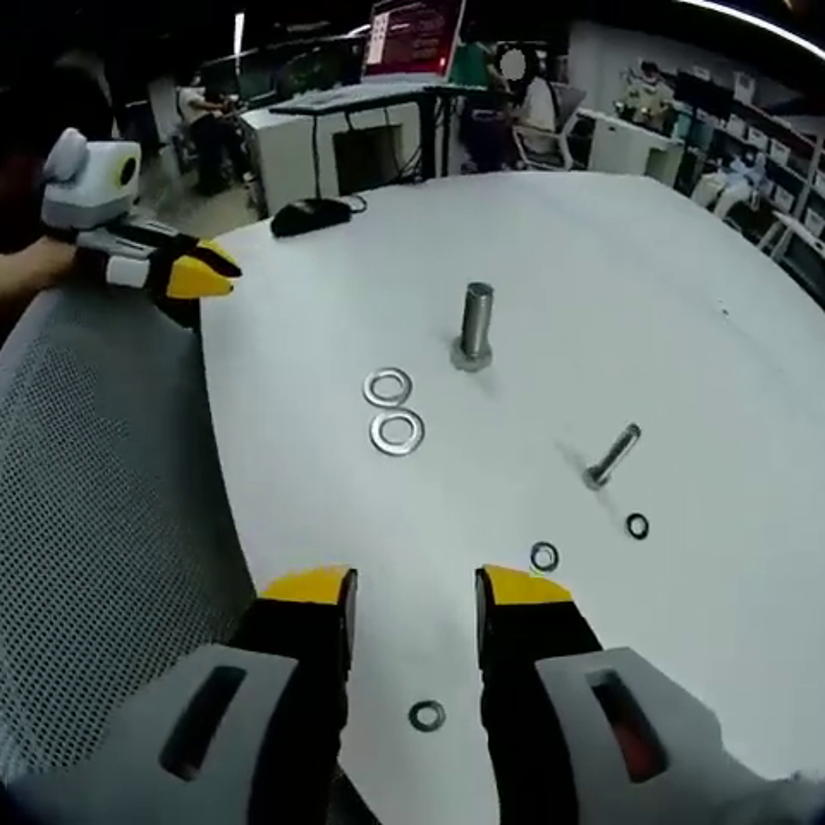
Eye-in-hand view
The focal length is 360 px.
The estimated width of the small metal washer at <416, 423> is 3.5 centimetres.
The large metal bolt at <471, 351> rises 6.7 centimetres from the work surface.
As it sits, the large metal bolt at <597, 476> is 5.7 centimetres tall.
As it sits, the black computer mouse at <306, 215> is 3.1 centimetres tall.
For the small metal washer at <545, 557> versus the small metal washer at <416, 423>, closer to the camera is the small metal washer at <545, 557>.
